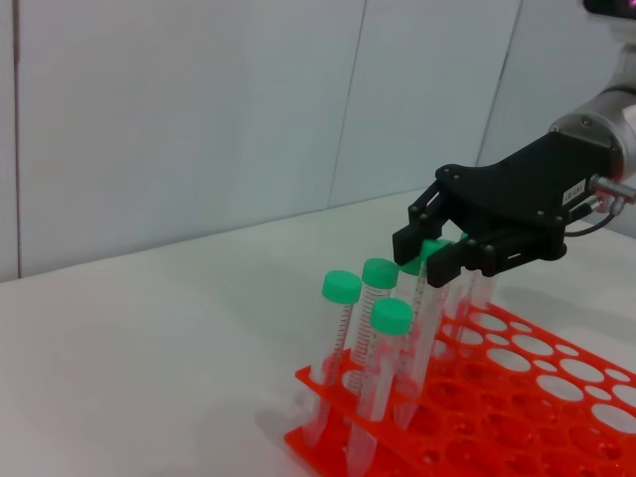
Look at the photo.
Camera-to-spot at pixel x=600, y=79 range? about 88.6 centimeters
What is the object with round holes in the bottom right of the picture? A red tube rack
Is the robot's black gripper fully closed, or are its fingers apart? Its fingers are apart, on either side of a tube's cap.
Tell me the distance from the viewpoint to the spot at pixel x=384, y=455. about 33.6 centimeters
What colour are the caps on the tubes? The caps are green.
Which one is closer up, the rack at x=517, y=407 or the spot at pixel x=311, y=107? the rack at x=517, y=407
